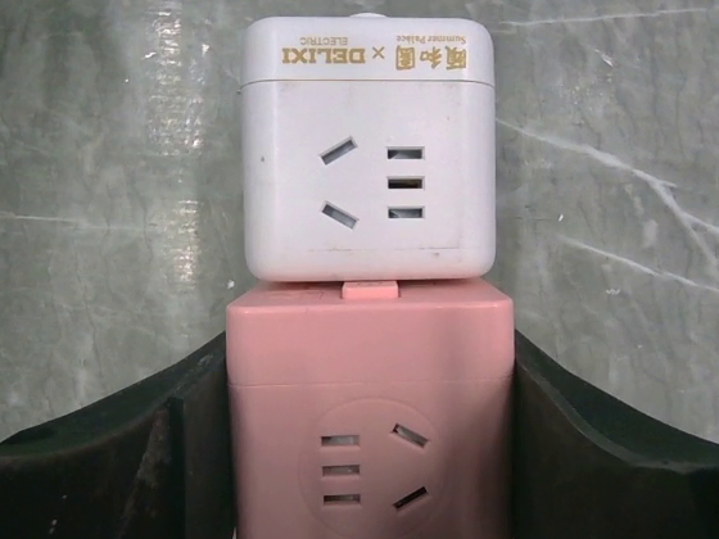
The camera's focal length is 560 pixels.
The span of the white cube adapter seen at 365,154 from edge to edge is 2.2 inches.
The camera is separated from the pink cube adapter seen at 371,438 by 4.3 inches.
